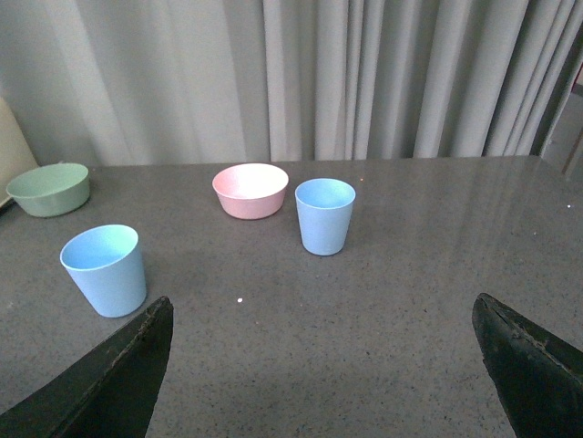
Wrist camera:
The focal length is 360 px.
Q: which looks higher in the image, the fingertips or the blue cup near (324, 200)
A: The blue cup near (324, 200).
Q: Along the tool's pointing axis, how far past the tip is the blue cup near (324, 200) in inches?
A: Roughly 14.9 inches.
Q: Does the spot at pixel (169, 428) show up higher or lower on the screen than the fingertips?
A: Lower.
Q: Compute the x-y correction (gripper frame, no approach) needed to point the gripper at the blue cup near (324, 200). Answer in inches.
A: 1.4 inches right; 6.2 inches down.
